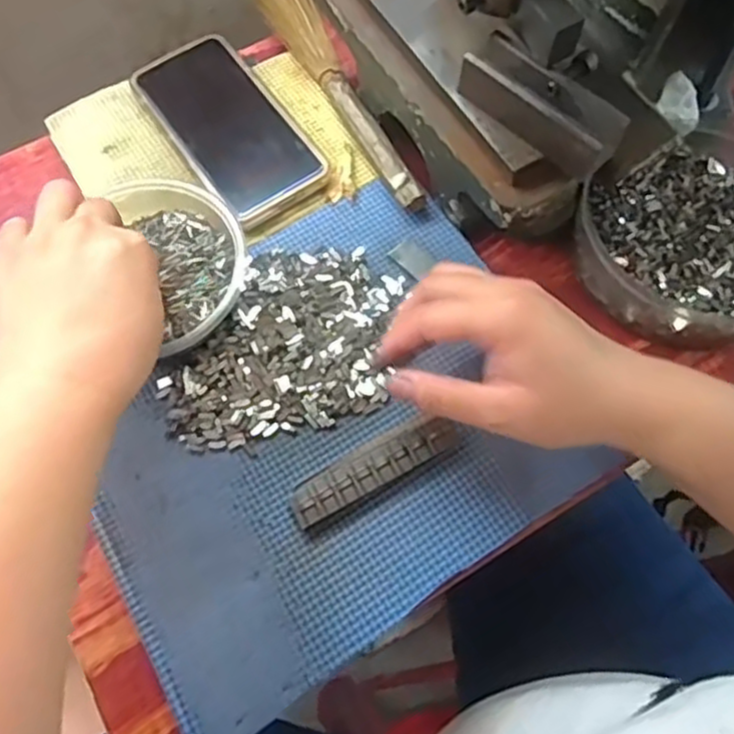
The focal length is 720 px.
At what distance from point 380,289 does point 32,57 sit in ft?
1.438

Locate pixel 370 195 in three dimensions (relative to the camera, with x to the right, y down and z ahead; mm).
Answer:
(1, -115, 469)

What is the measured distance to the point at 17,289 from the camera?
0.322 m

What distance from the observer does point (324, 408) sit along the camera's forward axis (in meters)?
0.413

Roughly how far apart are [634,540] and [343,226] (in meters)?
0.296

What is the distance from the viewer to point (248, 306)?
42.5 centimetres

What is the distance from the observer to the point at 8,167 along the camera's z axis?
1.607ft

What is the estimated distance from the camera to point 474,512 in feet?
1.293

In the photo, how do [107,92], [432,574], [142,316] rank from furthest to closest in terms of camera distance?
[107,92] > [432,574] > [142,316]

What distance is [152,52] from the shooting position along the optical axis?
0.668 meters

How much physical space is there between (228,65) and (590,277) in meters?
0.289

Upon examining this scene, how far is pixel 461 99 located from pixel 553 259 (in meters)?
0.122

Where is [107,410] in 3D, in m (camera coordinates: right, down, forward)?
(-0.111, 0.017, 0.306)

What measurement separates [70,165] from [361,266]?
0.718ft

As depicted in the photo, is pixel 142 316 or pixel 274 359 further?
pixel 274 359

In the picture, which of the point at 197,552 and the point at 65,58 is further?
the point at 65,58

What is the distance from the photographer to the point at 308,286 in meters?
0.431

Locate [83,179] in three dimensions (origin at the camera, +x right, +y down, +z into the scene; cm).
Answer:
(-19.4, -12.9, 47.6)

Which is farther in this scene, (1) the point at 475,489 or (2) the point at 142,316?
(1) the point at 475,489

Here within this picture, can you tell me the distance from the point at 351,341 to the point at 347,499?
9.1cm

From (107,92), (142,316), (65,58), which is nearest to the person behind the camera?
(142,316)

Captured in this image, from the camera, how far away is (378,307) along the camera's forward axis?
1.410 feet

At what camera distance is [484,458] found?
40.3 cm
